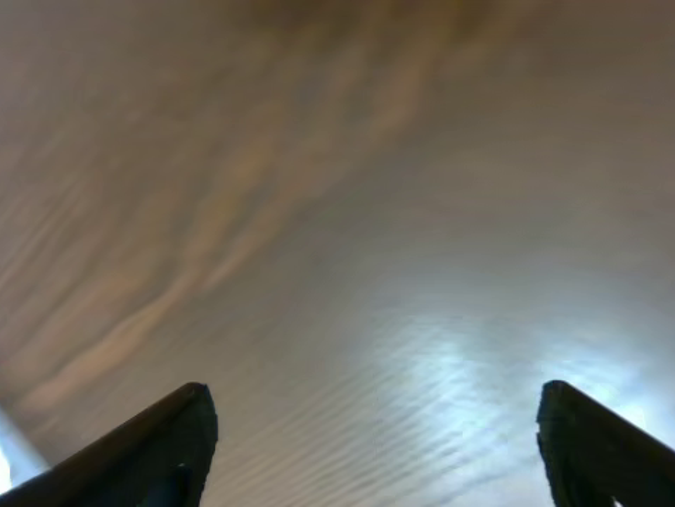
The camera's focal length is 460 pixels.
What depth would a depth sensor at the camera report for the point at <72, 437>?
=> ~29.6 cm
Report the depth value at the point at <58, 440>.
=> ~30.1 cm
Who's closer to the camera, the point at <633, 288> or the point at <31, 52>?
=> the point at <633, 288>
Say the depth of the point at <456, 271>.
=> ~19.8 cm
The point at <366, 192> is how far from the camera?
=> ~19.9 cm
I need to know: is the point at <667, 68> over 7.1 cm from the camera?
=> yes
